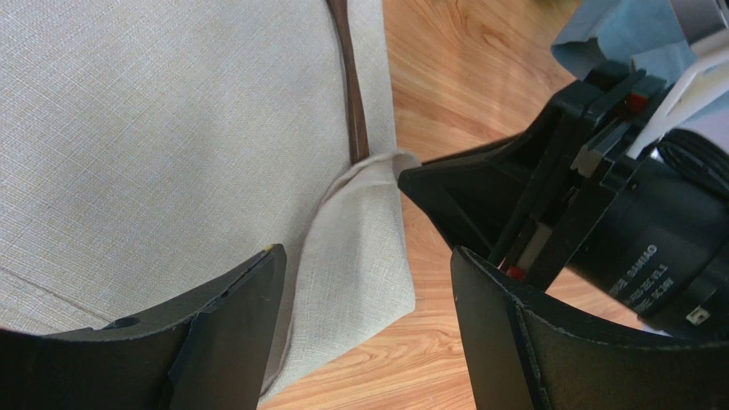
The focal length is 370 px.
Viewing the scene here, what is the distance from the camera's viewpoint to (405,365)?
0.27 metres

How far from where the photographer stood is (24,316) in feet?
0.46

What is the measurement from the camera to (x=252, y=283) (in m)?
0.11

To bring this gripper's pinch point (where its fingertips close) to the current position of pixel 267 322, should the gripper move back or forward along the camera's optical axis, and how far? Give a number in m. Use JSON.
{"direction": "back", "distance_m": 0.027}

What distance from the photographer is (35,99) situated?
141 millimetres

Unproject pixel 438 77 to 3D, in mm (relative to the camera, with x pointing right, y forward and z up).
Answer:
(56, 299, 107)

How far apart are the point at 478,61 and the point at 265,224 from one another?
25.3 centimetres

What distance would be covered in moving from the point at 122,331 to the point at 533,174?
12.9 cm

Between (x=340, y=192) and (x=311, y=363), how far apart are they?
0.10 metres

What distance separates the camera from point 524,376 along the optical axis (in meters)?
0.08

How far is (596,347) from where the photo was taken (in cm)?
5.5

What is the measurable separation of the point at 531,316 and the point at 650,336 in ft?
0.07

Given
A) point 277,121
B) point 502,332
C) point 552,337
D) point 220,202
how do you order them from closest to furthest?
point 552,337 → point 502,332 → point 220,202 → point 277,121

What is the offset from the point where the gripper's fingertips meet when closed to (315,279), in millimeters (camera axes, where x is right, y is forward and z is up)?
(-29, 58, -21)

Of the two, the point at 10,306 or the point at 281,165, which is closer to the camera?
the point at 10,306

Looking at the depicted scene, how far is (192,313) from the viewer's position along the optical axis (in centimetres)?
8.0

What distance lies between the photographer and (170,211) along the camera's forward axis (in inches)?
6.73

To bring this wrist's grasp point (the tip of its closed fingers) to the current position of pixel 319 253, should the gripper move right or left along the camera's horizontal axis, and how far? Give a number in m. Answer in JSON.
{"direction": "left", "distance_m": 0.028}

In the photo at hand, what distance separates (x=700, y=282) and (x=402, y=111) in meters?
0.20

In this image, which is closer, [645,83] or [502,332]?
[502,332]

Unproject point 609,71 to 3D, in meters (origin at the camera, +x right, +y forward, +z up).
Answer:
(0.096, 0.146, 0.055)

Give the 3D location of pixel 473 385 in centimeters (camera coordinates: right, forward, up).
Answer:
(3.3, 11.8, -5.7)

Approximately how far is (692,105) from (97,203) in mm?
233

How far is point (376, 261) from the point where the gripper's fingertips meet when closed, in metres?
0.09

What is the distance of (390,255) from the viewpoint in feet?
0.79

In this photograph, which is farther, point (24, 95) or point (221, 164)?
point (221, 164)

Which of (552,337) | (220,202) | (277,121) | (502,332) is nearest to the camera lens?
(552,337)
